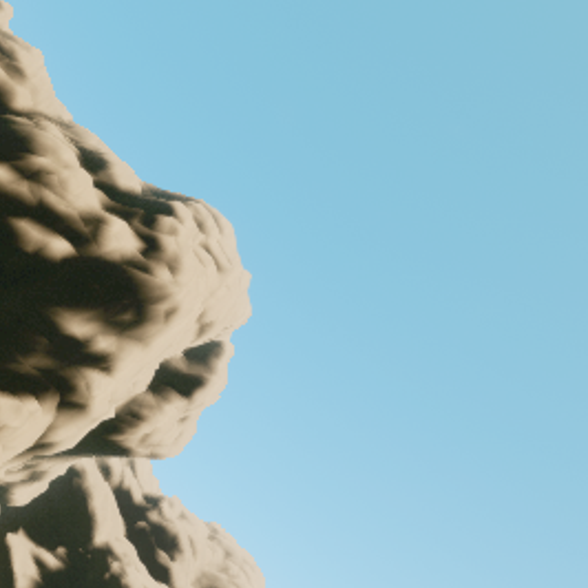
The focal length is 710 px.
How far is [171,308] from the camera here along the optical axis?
2594cm

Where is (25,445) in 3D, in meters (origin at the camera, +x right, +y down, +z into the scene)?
(-8.97, 4.79, 23.31)

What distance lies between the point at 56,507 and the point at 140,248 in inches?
1056

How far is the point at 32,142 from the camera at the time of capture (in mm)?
24246

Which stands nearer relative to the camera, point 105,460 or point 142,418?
point 142,418

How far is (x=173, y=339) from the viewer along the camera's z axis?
27540 millimetres

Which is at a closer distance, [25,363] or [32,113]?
[25,363]

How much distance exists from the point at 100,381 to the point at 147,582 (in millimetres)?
24182

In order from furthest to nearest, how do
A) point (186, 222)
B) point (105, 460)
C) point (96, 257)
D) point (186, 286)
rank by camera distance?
point (105, 460) → point (186, 222) → point (186, 286) → point (96, 257)

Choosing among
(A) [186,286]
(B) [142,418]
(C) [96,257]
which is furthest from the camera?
(B) [142,418]

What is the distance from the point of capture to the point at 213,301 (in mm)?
30809

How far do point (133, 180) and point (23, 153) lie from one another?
5647mm

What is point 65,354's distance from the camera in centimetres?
2395

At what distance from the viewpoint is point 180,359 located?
3560 cm

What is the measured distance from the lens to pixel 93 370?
2458 centimetres

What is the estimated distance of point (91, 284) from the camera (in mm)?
23668

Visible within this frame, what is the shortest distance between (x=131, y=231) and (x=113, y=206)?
1.53 m

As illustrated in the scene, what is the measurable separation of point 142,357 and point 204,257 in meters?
5.67

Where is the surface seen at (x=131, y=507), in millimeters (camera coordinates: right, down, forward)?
(-12348, 14935, 53463)

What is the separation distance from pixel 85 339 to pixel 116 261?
287cm

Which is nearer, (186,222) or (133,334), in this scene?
(133,334)

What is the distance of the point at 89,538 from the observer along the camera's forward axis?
150 ft

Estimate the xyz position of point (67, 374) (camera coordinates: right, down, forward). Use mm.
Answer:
(-7832, 2589, 23812)
